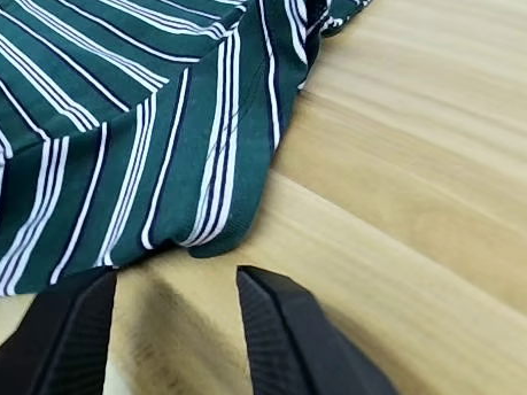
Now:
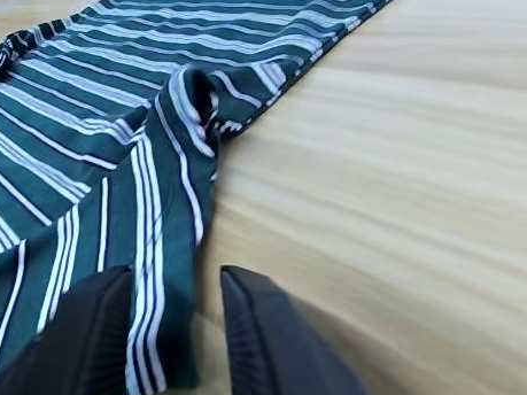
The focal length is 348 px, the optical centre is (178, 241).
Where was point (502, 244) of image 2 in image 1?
out of view
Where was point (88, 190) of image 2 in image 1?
[167, 80]
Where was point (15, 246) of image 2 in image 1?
[97, 127]
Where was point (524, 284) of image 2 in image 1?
out of view
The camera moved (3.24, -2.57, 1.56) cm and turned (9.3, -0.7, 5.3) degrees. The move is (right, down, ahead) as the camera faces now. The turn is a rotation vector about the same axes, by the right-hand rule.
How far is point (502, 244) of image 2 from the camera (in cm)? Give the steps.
Match in image 1: out of view, so can't triangulate
Depth by eye ~ 9.4 cm
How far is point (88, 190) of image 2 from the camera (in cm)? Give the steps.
Match in image 1: (167, 80)
Lens distortion: small
Corrected for the turn = (167, 80) rotated by (-9.3, 0.7, -5.3) degrees = (160, 146)
Shift in x = 160 - 88 = 72 px
Pixels from centre = 160 - 178 = -18 px
Depth = (focal length * move right - pixels from centre * move ahead) / shift = (348 * 3.24 - (-18) * 1.56) / 72 = (1127.52 - (-28.08)) / 72 = 1155.6 / 72 = 16.0 cm
